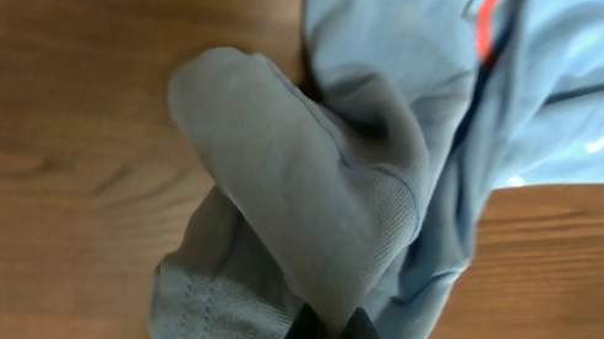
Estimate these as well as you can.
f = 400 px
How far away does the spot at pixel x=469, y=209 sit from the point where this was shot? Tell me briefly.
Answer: About 24.2 centimeters from the camera.
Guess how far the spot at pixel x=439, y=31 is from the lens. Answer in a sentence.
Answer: It's about 21.1 centimeters away.
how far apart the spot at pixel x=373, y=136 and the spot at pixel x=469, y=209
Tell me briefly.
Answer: 8.7 centimeters or so.
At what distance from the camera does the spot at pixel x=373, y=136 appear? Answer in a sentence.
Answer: Its depth is about 21.0 centimeters.
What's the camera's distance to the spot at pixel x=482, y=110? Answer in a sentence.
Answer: It's roughly 23.1 centimeters from the lens.
